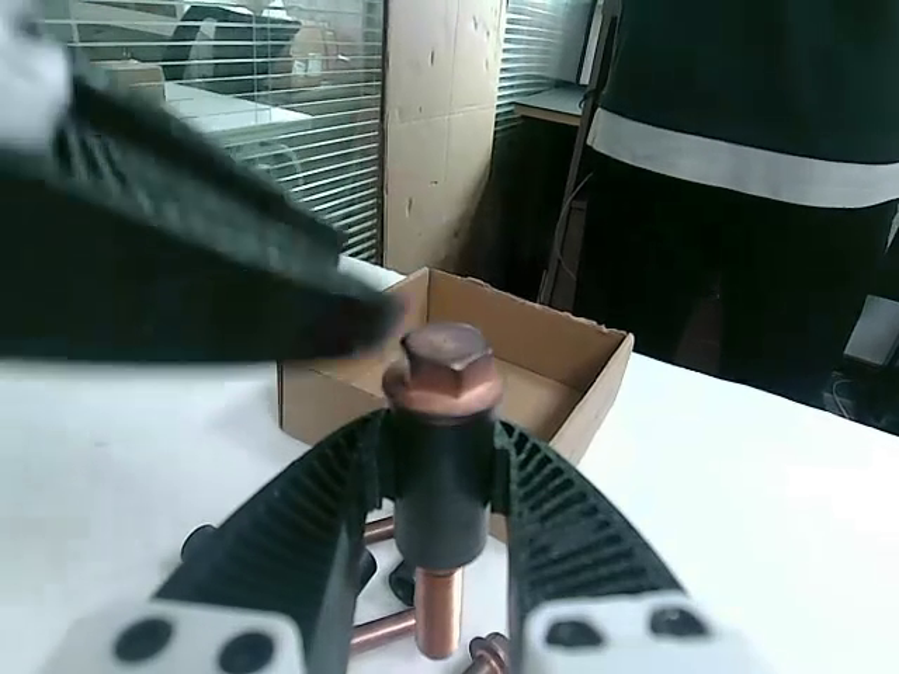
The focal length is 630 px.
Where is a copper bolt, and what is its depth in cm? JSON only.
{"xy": [438, 589], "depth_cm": 14.5}
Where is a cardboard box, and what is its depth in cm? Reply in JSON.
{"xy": [563, 364], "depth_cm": 42.7}
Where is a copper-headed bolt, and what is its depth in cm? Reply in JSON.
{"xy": [488, 652], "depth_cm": 24.5}
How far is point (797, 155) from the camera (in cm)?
61.2
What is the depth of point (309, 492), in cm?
10.5
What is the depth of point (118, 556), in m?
0.27
